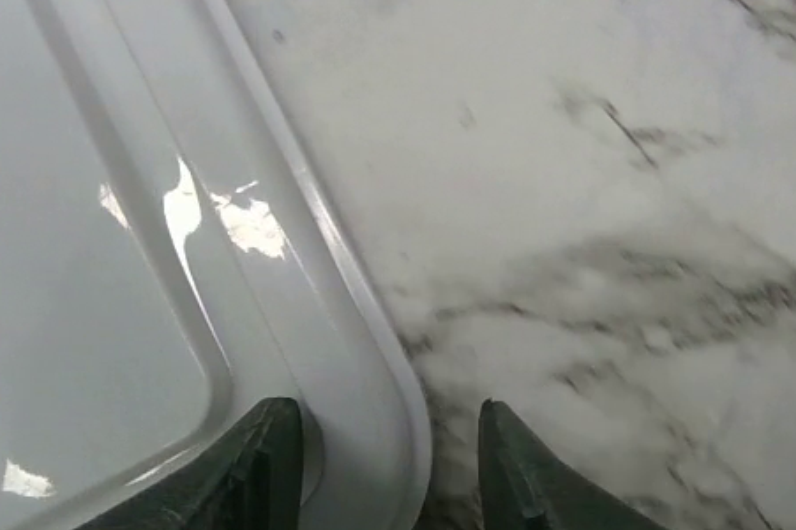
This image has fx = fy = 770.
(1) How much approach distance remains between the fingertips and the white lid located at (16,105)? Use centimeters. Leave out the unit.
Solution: 5.6
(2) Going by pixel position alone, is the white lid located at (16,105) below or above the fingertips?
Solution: above
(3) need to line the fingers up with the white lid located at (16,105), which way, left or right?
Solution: left
